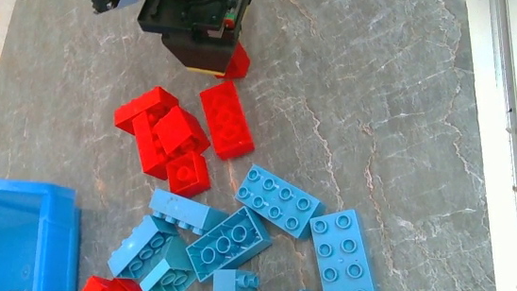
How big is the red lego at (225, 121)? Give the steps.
Real span ~ 6.6 cm
Edges: (214, 87), (237, 156)
Apparent span = sqrt((237 - 214)**2 + (156 - 87)**2) = 73 px
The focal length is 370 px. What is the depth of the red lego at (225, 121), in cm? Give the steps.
Distance from the camera = focal length * real span / apparent span = 370 * 6.6 / 73 = 33.5 cm
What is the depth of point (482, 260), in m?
0.218
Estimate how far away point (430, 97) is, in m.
0.257
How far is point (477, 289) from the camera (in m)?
0.216
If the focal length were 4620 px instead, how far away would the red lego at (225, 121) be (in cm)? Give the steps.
Distance from the camera = focal length * real span / apparent span = 4620 * 6.6 / 73 = 417.7 cm
